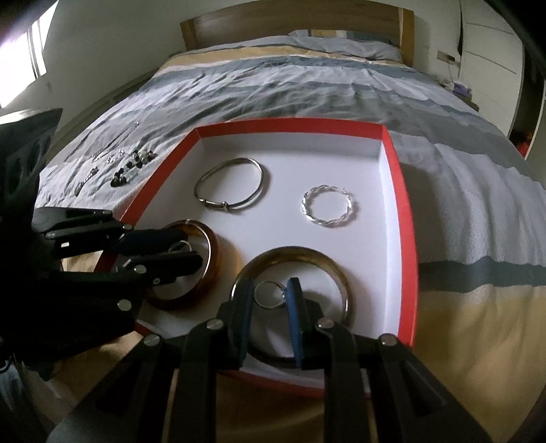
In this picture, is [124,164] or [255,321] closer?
[255,321]

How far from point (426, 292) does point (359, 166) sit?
126mm

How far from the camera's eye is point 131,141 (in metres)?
0.313

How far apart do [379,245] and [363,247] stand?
12 mm

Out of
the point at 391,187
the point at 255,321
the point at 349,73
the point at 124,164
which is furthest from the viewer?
the point at 349,73

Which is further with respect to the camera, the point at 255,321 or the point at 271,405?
the point at 255,321

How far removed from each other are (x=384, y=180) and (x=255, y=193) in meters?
0.112

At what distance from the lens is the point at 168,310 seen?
122 millimetres

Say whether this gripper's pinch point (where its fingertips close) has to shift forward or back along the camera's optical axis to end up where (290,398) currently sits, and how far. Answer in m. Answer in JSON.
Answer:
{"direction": "back", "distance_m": 0.046}

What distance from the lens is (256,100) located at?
32.4 cm

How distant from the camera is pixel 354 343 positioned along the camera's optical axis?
6.4 cm

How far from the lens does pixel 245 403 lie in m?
0.083

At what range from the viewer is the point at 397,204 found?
11.9 centimetres

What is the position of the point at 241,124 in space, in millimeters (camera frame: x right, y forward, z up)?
(-29, 197, 110)

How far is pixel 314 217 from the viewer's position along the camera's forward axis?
15.3 cm

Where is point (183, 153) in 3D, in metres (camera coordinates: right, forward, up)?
(-0.091, 0.200, 0.081)

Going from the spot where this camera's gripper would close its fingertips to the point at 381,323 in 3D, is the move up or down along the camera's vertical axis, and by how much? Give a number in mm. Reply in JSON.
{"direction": "down", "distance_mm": 18}

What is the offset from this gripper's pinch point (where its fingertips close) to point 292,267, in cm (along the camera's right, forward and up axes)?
(1.4, 0.3, 1.2)

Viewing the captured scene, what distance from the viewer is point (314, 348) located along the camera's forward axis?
0.068 meters

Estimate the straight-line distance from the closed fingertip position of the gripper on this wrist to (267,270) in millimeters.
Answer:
11

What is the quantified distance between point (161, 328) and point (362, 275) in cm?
13.7

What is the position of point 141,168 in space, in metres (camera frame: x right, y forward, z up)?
(-0.175, 0.239, 0.083)

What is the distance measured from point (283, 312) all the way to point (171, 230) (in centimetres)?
10.0

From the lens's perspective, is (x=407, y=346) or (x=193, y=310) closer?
(x=407, y=346)

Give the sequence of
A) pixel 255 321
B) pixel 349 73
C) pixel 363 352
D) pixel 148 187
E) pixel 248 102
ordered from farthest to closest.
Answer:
pixel 349 73, pixel 248 102, pixel 148 187, pixel 255 321, pixel 363 352

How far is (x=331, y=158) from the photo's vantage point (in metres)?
0.189

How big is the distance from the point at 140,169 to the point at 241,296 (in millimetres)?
243
